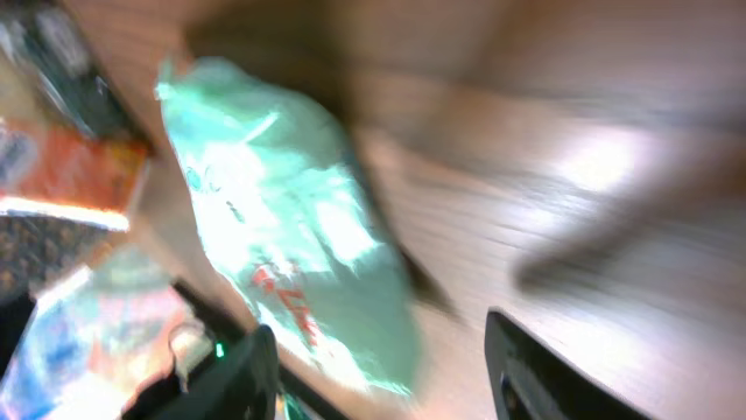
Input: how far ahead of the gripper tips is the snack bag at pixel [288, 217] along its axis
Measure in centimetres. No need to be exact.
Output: Counting only the direction the gripper points, the snack bag at pixel [288, 217] is ahead of the jaw tips by 3 centimetres.
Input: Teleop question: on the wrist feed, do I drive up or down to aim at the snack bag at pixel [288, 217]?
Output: To aim directly at the snack bag at pixel [288, 217], the end effector must shift, in its own camera frame, up.
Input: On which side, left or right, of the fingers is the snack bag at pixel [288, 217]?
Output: From the hand's current position, the snack bag at pixel [288, 217] is to the left.
